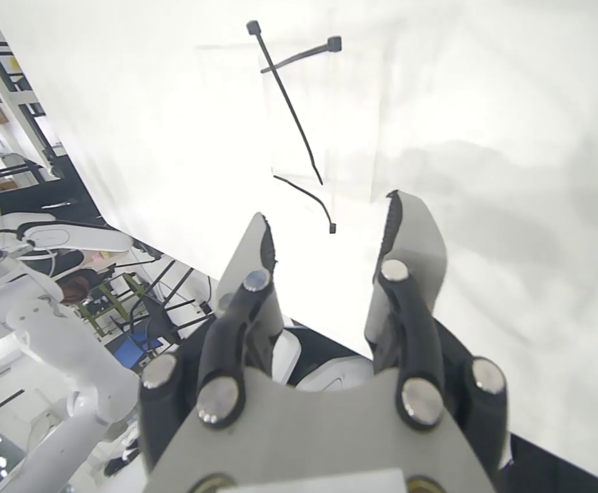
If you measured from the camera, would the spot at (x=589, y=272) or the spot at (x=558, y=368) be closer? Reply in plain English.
The spot at (x=589, y=272) is closest.
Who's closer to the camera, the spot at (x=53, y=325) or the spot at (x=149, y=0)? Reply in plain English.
The spot at (x=149, y=0) is nearer.
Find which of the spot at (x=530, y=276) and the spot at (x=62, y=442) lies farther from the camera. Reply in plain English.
Farther: the spot at (x=62, y=442)
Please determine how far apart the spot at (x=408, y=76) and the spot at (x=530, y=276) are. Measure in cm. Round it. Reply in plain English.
Straight line: 12cm.
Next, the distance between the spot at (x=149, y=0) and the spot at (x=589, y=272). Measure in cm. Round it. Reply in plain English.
Best guess: 34cm.
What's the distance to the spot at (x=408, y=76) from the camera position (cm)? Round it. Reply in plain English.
Close to 11cm.
